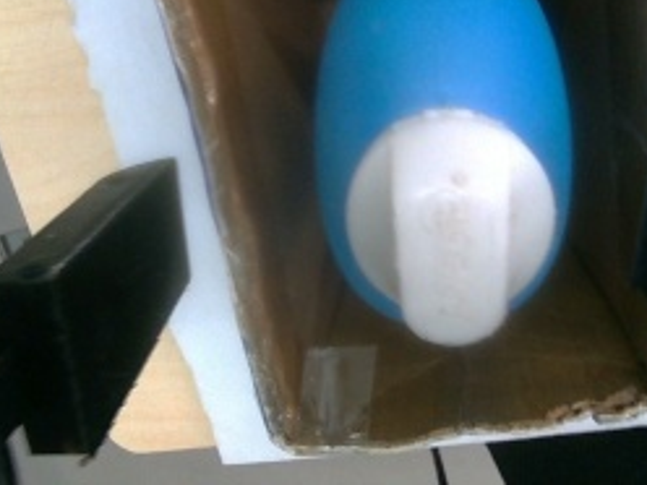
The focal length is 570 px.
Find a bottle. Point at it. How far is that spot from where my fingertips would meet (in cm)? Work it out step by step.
Where the fingertips would meet: at (405, 182), depth: about 11.2 cm
Bottle: at (444, 149), depth: about 8.4 cm
Forward = object depth - fingertip depth = 8.4 - 11.2 = -2.8 cm
Right of the fingertips: about 0.3 cm
Down from the fingertips: about -0.5 cm
Distance = sqrt(forward^2 + right^2 + down^2) = sqrt((-2.8)^2 + 0.3^2 + (-0.5)^2) = 2.9 cm
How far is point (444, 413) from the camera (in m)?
0.139
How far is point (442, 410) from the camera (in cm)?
13.9
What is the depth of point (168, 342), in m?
0.345
